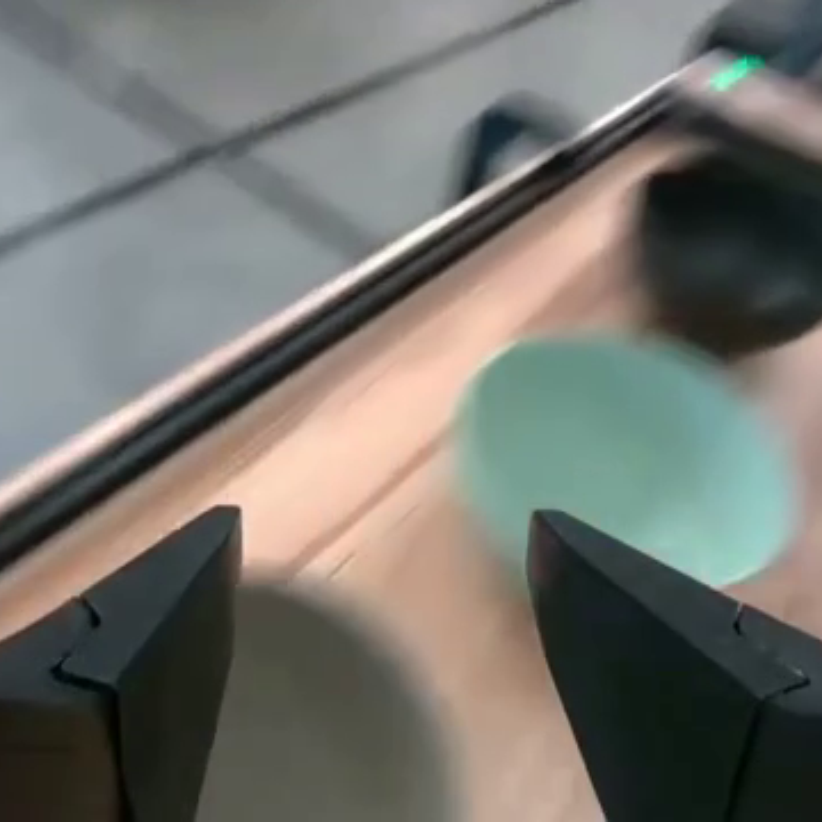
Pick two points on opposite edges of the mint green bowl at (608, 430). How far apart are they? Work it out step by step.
Real size ≈ 15.0 cm
Opposite edges: (458, 451), (789, 467)
Apparent size = √((789 − 458)² + (467 − 451)²) = 331 px
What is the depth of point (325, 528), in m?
0.39
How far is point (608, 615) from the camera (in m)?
0.08
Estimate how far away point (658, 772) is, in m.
0.07
